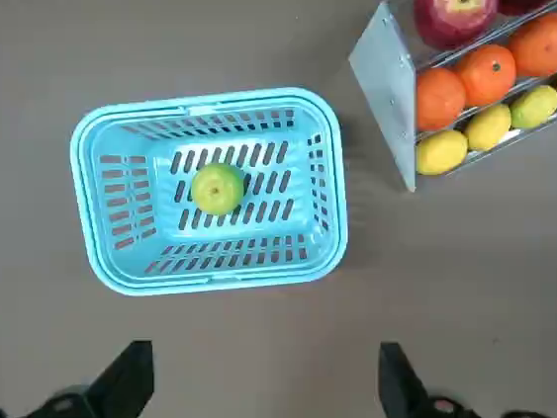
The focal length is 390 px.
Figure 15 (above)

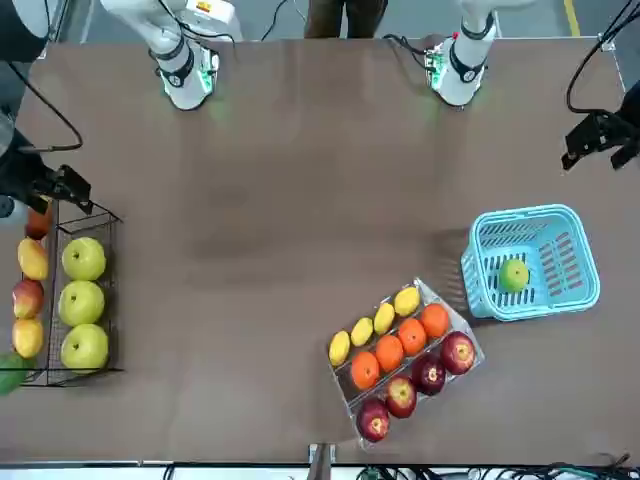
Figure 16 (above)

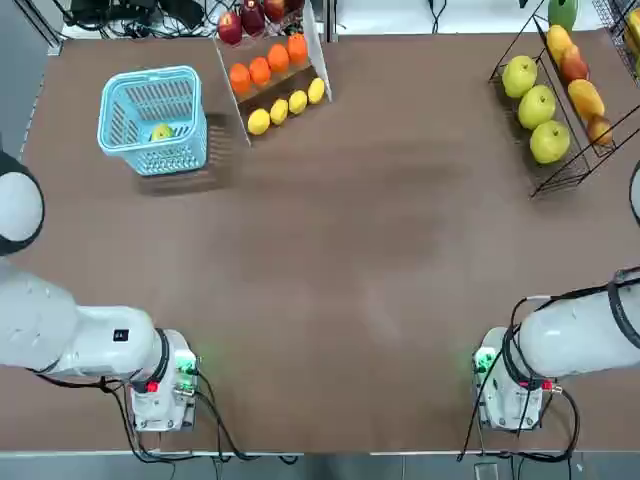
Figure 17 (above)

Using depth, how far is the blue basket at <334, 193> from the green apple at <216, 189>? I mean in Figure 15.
7.8 inches.
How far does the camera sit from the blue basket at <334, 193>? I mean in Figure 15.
18.1 inches.
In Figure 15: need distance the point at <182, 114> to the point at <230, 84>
7.3 inches.
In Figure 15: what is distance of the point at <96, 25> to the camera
24.3 inches.
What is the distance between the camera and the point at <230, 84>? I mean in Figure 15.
24.5 inches.
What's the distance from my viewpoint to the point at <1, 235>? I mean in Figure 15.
26.0 inches.
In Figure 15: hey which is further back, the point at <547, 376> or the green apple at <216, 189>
The point at <547, 376>.
